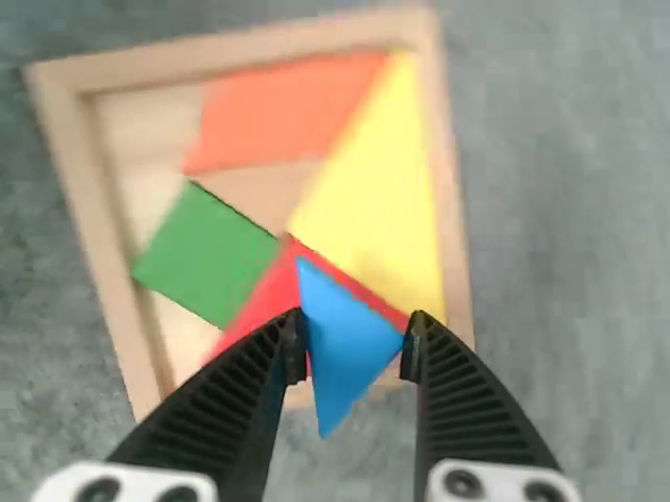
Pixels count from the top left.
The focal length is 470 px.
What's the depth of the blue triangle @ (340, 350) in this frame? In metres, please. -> 0.141 m
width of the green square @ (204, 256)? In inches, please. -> 1.4 in
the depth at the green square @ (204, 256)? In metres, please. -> 0.151 m
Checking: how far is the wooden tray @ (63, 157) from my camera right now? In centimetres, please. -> 14.2 cm
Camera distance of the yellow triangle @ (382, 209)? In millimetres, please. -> 157 mm
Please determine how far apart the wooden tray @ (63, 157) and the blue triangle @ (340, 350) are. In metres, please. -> 0.101 m
